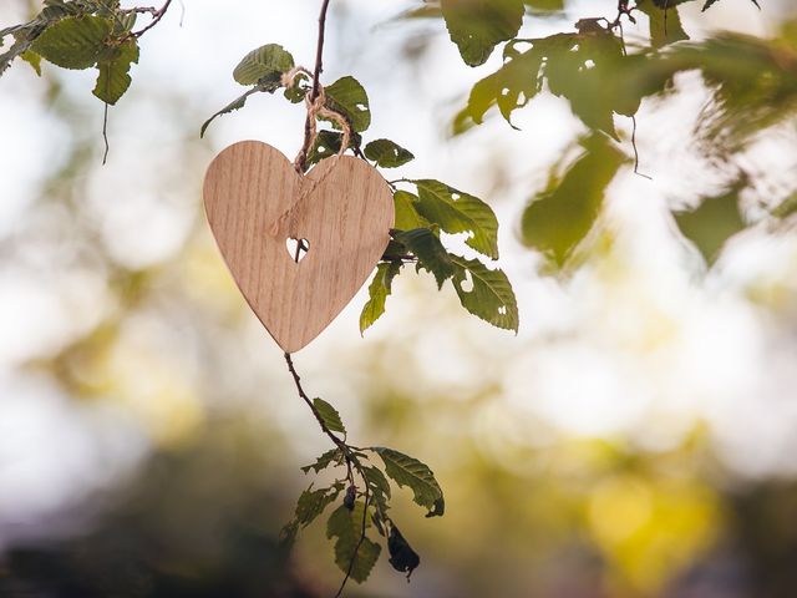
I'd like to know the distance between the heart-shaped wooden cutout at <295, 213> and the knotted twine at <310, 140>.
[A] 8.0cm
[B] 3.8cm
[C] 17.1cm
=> [B] 3.8cm
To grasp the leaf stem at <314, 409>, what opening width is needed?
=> 0.3cm
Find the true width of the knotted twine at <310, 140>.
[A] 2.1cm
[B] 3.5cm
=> [A] 2.1cm
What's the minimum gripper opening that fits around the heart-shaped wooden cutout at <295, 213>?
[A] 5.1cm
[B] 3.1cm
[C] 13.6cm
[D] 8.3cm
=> [D] 8.3cm
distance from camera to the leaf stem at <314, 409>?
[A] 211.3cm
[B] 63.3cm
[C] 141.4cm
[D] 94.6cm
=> [B] 63.3cm
